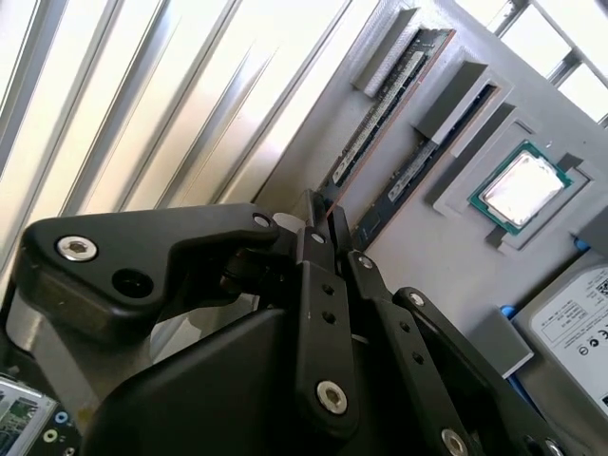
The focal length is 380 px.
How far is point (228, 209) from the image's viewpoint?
0.11 metres

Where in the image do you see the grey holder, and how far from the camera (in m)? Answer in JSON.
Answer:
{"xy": [501, 346], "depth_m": 0.217}

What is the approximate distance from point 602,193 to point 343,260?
0.541 ft

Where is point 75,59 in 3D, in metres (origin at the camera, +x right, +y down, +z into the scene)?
(-0.101, -0.075, 0.165)

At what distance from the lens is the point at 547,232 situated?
196 millimetres

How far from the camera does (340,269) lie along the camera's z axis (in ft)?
0.39

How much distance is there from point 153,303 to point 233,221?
0.134 feet

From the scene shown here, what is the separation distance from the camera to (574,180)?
0.18 m

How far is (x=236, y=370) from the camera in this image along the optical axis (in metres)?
0.07

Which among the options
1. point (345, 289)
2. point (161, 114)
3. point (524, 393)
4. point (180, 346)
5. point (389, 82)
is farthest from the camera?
point (180, 346)

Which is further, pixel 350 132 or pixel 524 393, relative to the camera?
pixel 524 393

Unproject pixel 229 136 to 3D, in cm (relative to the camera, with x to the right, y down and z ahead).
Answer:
(-3.6, -4.4, 18.3)

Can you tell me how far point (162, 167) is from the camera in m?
0.19

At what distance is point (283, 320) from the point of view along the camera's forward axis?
3.38 inches

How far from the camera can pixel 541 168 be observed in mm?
178

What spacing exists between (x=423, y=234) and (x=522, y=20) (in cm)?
10.9

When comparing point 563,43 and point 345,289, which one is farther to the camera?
point 563,43

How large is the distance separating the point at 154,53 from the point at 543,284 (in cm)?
24.7
